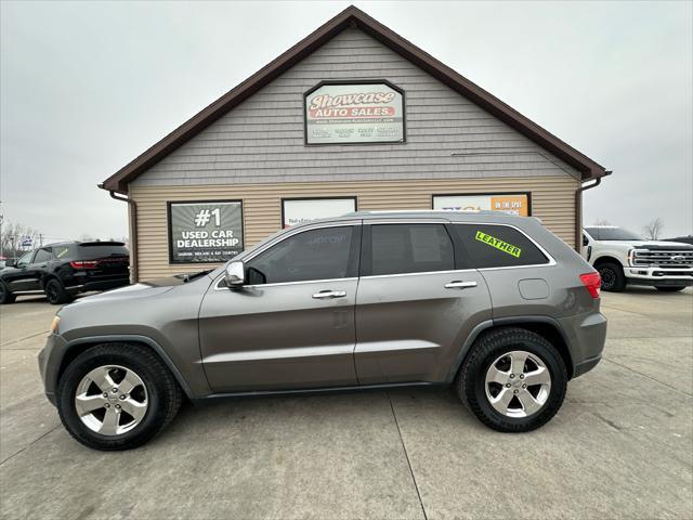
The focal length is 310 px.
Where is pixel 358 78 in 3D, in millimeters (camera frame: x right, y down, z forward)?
(320, -4654, 7953)

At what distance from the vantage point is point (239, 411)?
9.00 ft

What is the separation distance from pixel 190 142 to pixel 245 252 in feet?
22.5

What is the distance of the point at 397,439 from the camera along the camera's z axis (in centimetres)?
230

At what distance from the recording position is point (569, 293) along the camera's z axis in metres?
2.43

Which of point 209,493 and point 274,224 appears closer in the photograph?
point 209,493

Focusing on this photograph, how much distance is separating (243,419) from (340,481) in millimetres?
1087

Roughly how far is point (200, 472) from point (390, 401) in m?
1.58

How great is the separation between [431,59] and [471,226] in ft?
22.9

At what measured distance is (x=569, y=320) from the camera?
95.0 inches

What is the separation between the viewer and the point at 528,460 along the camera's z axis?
2.05 metres

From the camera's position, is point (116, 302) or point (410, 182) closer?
point (116, 302)

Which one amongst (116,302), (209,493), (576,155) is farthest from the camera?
(576,155)

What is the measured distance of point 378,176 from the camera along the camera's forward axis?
309 inches

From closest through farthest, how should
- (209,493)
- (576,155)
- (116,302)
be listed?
(209,493) < (116,302) < (576,155)

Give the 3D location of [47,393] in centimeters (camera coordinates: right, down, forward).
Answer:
(-220, 98, 228)

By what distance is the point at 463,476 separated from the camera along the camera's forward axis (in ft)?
6.34

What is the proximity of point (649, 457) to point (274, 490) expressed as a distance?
8.13 feet

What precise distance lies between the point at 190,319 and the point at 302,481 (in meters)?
1.33

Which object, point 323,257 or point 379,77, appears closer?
point 323,257

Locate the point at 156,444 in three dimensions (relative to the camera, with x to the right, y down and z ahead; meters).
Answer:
(-1.43, 1.38, 2.32)

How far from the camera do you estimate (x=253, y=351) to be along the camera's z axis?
230cm

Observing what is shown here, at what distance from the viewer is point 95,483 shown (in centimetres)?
197
